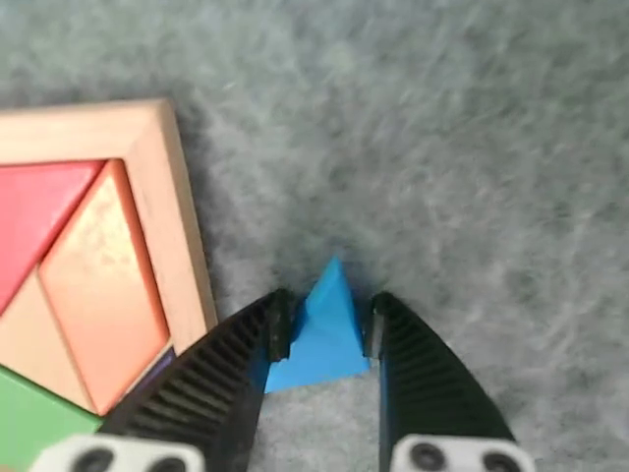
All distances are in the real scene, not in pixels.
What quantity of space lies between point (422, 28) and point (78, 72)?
2.98 inches

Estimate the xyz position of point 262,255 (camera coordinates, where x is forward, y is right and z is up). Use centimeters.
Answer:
(11.7, -1.6, -0.5)

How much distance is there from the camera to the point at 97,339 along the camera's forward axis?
0.12 m

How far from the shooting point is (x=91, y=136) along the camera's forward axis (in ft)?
0.32

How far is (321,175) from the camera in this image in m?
0.11

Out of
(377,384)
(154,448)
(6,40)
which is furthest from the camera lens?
(377,384)

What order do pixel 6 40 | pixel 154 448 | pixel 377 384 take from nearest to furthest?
pixel 154 448 → pixel 6 40 → pixel 377 384

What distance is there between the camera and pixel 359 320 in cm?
12.6

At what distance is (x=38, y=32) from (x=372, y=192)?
0.08 m

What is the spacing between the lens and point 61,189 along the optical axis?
10.3 centimetres

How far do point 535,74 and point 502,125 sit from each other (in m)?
0.01

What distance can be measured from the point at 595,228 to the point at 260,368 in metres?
0.09

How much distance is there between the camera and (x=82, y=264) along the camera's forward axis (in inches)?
4.39

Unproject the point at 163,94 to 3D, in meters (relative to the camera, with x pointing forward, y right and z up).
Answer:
(0.101, -0.036, 0.032)

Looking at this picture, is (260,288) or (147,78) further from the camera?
(260,288)

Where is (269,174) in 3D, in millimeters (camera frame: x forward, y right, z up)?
(107, -13, 15)

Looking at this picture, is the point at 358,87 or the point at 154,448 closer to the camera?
the point at 154,448

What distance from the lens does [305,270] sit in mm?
120

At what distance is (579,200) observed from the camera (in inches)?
4.34

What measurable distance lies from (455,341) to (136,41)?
11.1 centimetres

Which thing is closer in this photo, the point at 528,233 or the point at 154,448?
the point at 154,448

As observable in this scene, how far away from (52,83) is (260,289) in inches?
2.75

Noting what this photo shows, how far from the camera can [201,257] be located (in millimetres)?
118
